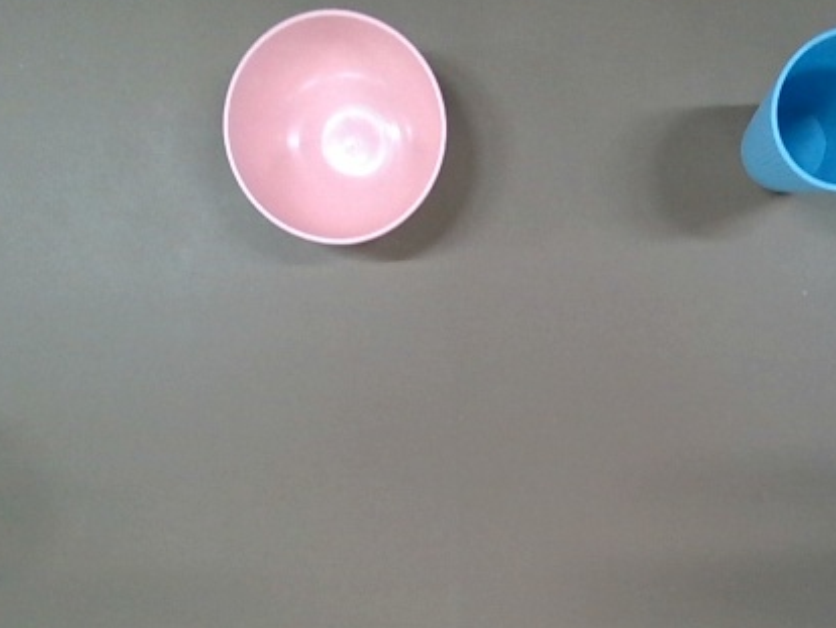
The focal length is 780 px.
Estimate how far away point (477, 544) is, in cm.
55.9
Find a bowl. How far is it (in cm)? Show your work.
Pixel: (334, 108)
Edge pixels: (335, 11), (335, 243)
Span in the image = 243 - 11 = 232 px
Physical span: about 13.5 cm
Distance = focal length * physical span / span in the image = 780 * 13.5 / 232 = 45.4 cm
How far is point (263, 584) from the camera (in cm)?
57.0
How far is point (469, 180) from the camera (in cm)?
52.1
